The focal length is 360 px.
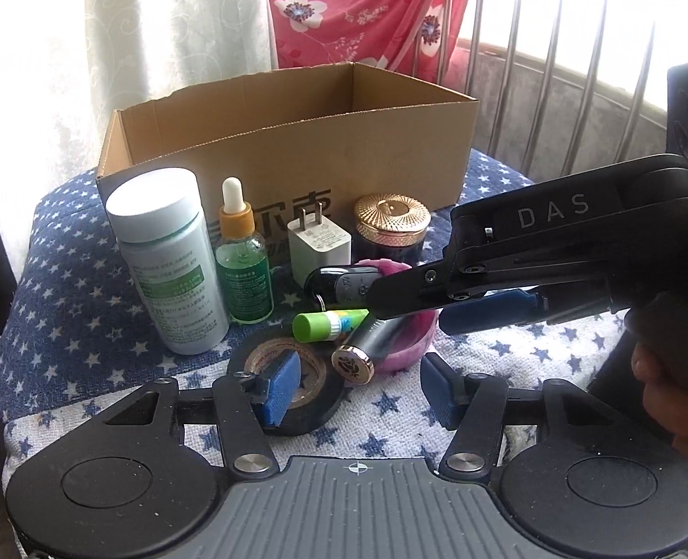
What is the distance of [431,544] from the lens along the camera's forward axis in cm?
4.4

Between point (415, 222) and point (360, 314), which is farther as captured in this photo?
point (415, 222)

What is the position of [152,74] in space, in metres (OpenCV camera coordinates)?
(-0.499, -0.531, 0.743)

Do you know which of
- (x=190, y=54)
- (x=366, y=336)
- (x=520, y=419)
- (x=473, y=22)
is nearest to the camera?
(x=520, y=419)

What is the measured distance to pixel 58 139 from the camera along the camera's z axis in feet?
1.444

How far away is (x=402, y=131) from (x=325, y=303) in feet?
0.460

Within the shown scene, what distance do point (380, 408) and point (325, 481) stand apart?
0.134m

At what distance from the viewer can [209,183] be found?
20.4 cm

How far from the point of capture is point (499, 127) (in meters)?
1.136

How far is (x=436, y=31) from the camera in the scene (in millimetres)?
1158

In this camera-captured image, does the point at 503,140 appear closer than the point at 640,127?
No

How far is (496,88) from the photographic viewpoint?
1.082 meters

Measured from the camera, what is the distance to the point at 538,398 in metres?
0.084

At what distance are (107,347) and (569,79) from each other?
1.195m

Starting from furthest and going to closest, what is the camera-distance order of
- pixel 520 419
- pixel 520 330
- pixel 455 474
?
pixel 520 330
pixel 520 419
pixel 455 474

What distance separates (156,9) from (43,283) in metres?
0.820

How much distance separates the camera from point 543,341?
22.0 centimetres

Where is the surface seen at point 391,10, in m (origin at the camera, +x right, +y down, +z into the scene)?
(0.172, -1.035, 1.118)

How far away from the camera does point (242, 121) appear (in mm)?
386

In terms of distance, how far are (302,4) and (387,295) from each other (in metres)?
1.561

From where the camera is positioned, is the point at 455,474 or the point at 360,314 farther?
the point at 360,314

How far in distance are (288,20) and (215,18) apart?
1.673 feet

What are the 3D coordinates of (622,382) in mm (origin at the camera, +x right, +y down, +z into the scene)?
(188, 69, 187)
